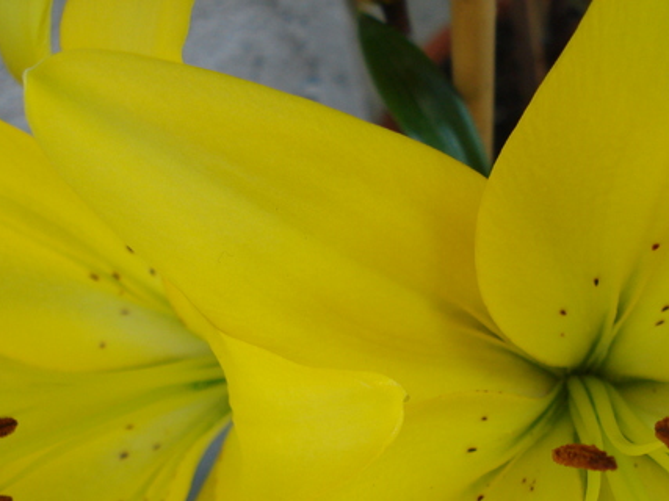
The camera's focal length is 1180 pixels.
1. Estimate the camera's range to the point at (x=561, y=291). [mm] Just the number.
162
2. What's the distance to the yellow petal at (x=281, y=216) from the camera position? [mm] Just the number.
146
3. What's the z-distance of the green leaf at (x=419, y=94) from the camera? [mm] Just the number.
217
4. I want to know how far the point at (x=334, y=223) is from the camera. [mm] Just the number.
148
5. Need depth of the point at (x=307, y=448) from the camera. [mm] Just the number.
142
6. Tell me the distance from the camera to the point at (x=597, y=193). [mm] Just the number.
150
7. Determine the distance from the yellow petal at (x=281, y=216) to the green leaf at (x=419, y=94). [mm] Just the number.
80
